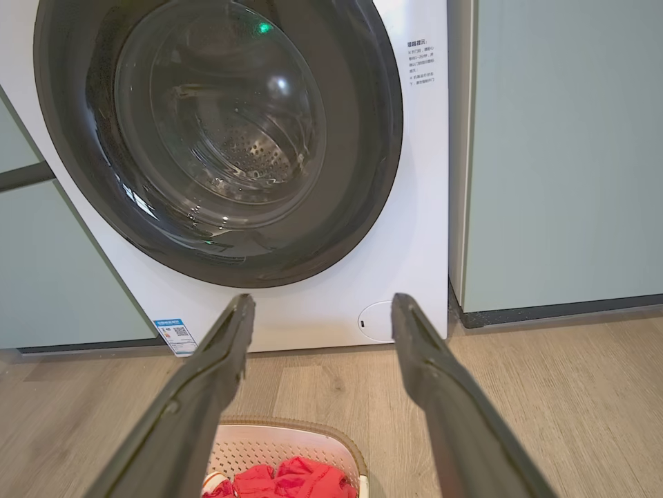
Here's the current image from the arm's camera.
As the crow flies, the laundry basket at <286, 429> to the point at <474, 285> is 39.8cm.
In this image, the depth of the laundry basket at <286, 429> is roughly 45.9cm.
The image puts the point at <313, 391> at a depth of 66.5cm.
Looking at the point at <580, 377> and the point at <545, 190>, what sits nearer the lens is the point at <545, 190>.
From the lens, the point at <66, 135> is about 45.4cm away.
Going straight from the point at <248, 266> to the point at <66, 135> covers 32.2cm.
